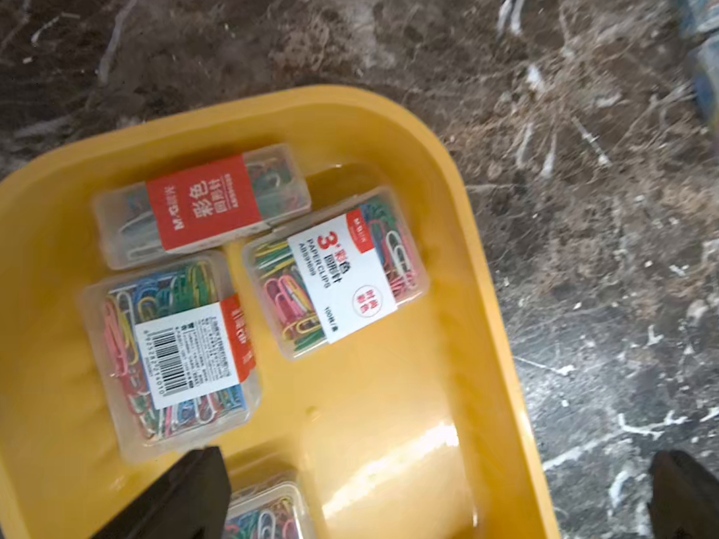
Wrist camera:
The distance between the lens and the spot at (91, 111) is 21 centimeters.
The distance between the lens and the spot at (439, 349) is 22 centimeters.
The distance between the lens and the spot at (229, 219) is 16 centimeters.
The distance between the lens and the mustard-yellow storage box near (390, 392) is 23 centimeters.
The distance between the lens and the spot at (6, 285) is 16 centimeters.
